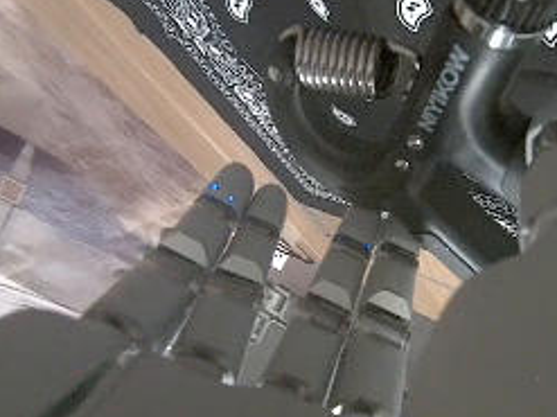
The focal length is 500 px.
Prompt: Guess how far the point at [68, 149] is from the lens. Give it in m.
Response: 0.697

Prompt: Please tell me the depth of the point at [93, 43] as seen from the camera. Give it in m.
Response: 0.601

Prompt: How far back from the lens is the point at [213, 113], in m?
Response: 0.566

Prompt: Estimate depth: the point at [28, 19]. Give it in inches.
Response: 25.3

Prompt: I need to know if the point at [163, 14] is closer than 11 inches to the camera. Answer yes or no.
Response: no

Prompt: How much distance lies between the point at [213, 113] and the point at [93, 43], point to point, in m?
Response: 0.158

